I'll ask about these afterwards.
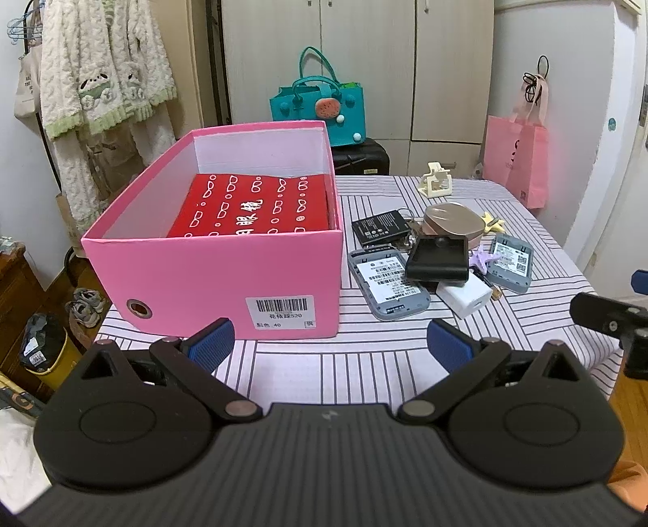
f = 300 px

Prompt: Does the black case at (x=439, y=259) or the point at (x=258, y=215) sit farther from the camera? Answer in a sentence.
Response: I think the point at (x=258, y=215).

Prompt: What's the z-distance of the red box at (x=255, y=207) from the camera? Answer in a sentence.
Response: The depth is 39 centimetres.

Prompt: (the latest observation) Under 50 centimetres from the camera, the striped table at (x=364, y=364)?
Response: yes

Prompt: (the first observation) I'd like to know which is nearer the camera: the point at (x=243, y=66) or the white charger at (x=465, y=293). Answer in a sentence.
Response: The closer one is the white charger at (x=465, y=293).

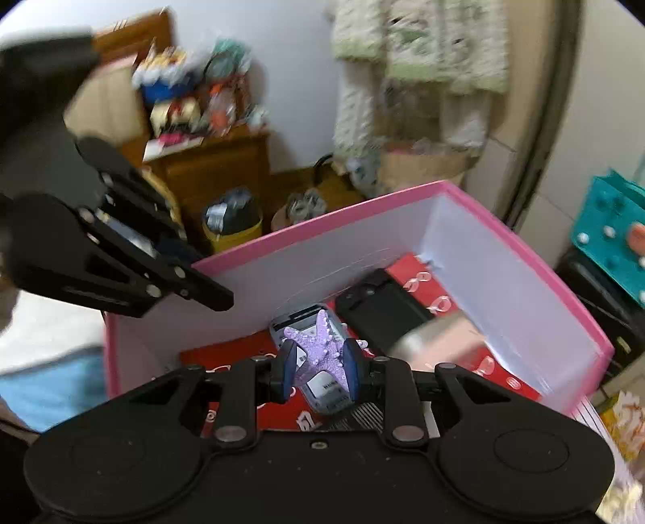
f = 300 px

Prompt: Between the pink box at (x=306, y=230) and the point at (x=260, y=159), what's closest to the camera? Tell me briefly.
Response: Should be the pink box at (x=306, y=230).

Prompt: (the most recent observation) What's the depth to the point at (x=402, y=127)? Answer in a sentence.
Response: The depth is 126 centimetres.

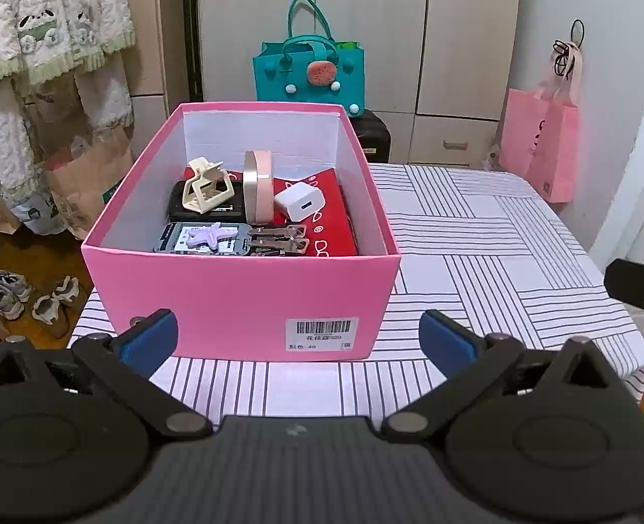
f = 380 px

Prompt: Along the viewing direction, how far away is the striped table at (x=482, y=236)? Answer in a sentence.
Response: It's 44 centimetres away.

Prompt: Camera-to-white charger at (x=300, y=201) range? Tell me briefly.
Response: Close to 40 centimetres.

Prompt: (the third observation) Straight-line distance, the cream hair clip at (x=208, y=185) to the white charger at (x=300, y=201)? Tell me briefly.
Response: Looks like 11 centimetres.

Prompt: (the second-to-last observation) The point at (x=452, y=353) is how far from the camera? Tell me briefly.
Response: 17 centimetres or so.

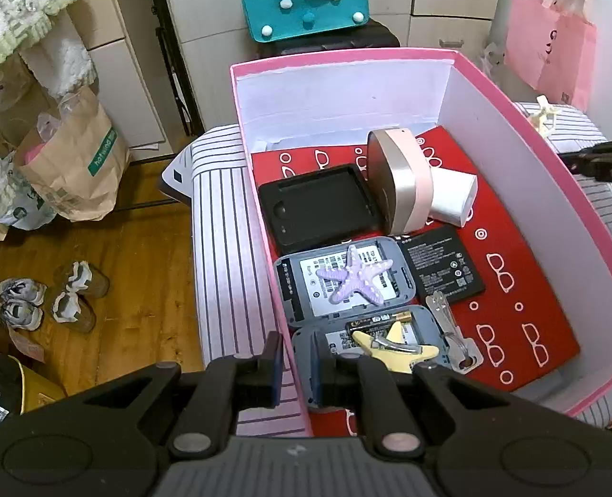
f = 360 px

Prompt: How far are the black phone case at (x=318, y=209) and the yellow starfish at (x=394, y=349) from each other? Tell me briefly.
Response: 13 centimetres or so.

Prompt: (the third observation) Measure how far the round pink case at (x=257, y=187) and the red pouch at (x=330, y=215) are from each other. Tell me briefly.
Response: Approximately 8 centimetres.

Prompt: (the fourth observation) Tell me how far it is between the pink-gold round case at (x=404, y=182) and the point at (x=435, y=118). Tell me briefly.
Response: 15 centimetres or so.

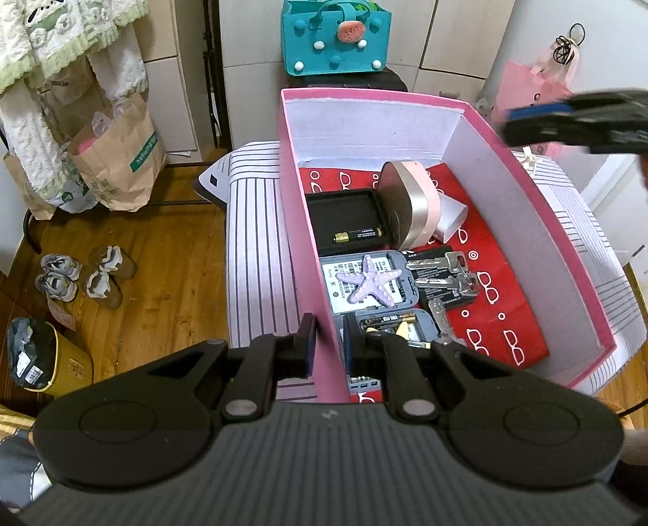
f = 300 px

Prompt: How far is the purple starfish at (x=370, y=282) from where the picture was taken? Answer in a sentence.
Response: Its depth is about 24 centimetres.

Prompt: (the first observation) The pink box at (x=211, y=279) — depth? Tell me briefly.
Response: 20 centimetres from the camera.

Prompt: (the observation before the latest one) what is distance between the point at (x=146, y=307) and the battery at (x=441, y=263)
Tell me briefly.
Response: approx 95 centimetres

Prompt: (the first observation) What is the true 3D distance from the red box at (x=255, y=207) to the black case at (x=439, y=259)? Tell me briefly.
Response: 24 centimetres

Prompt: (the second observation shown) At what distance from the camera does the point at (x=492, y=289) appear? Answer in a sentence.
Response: The camera is 23 centimetres from the point at (x=492, y=289).

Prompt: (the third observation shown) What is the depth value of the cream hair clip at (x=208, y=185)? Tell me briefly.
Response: Somewhere near 41 centimetres.

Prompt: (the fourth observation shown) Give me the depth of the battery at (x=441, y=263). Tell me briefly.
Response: Estimated at 25 centimetres.

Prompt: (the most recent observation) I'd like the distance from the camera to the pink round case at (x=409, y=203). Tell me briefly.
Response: Depth: 23 centimetres.

